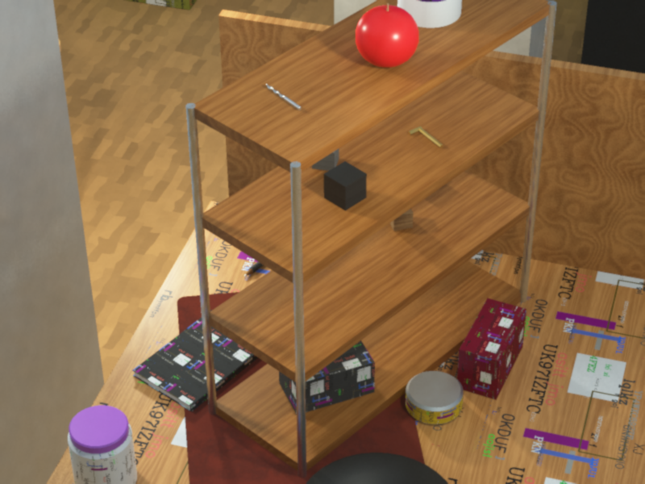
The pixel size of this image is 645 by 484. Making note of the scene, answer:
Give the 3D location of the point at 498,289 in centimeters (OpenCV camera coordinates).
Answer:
(28.4, 7.7, 250.4)

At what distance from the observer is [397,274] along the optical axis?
7.420ft

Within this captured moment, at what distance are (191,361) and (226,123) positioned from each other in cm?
56.0

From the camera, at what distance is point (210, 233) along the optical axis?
2649 millimetres

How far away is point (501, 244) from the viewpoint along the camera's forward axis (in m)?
2.740

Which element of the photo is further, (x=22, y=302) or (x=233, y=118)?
(x=22, y=302)

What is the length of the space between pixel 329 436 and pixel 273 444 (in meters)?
0.082

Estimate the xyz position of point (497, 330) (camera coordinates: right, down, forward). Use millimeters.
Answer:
(262, 133, 2336)

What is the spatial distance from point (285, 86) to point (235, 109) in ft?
0.266

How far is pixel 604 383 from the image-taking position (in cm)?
236.2

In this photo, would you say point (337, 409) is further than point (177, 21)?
No

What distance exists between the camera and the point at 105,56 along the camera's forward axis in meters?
4.262

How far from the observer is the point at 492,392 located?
7.641ft

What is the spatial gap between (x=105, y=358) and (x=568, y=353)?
1.251 m

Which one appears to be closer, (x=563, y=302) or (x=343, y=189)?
(x=343, y=189)

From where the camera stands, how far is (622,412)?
2.314 m

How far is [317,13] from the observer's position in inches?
174.40
